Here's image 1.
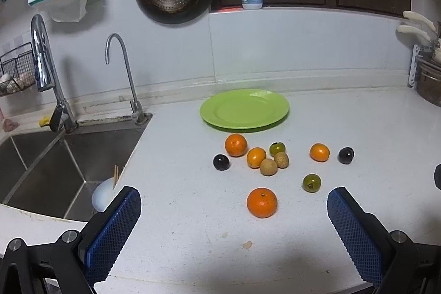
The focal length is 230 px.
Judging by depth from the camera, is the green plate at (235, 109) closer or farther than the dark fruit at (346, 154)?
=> Farther
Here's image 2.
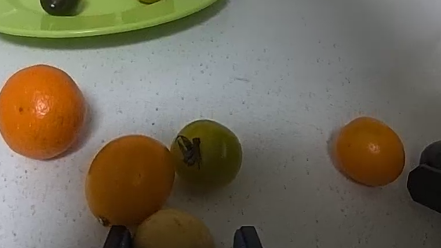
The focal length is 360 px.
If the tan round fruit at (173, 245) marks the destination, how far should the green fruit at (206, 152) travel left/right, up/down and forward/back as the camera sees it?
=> Left 0.012 metres, down 0.029 metres and back 0.025 metres
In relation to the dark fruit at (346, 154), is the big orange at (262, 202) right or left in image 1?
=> Left
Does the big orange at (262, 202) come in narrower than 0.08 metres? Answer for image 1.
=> Yes
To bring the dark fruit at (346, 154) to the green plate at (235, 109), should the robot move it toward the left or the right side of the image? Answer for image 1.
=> Left
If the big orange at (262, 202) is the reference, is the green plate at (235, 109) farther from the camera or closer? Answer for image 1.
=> Farther
